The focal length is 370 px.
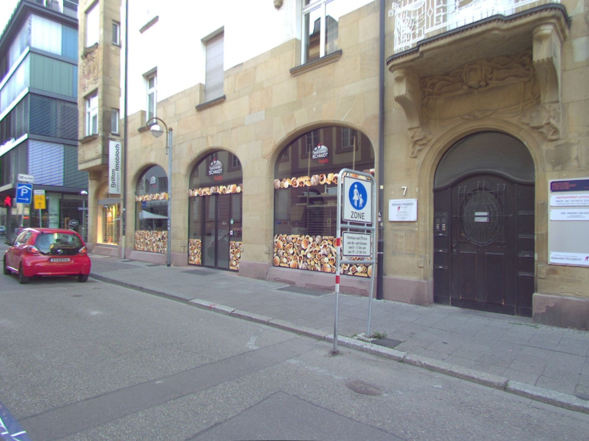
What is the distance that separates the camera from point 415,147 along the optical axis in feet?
22.2

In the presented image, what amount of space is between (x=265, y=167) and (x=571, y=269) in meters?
6.54

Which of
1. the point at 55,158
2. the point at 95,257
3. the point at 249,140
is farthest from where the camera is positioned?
the point at 55,158

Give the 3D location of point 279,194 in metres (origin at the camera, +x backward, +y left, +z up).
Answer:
(-9.69, 0.40, 0.66)

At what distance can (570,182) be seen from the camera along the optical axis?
17.4ft

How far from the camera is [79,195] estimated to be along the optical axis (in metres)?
24.6

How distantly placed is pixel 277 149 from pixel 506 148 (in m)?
6.86

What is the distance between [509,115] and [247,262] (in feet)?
21.7

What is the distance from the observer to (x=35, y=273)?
9.10 meters

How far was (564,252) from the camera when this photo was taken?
5325 millimetres

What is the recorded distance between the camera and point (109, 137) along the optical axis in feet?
50.2

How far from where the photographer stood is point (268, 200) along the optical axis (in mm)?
9398

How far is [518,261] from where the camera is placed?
19.6 ft

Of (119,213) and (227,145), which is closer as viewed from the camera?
(227,145)

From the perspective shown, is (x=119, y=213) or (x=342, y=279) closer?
(x=342, y=279)

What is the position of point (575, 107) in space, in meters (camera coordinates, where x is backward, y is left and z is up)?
(-5.30, -3.92, 1.54)

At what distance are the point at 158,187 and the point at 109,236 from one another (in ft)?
12.8

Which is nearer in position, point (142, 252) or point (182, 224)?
point (182, 224)

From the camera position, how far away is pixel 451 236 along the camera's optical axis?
666cm

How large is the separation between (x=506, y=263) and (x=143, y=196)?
13.6 meters

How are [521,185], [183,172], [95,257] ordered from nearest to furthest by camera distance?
1. [521,185]
2. [183,172]
3. [95,257]

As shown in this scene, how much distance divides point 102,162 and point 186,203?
5661mm

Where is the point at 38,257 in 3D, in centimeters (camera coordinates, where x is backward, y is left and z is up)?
(-920, 658, -92)
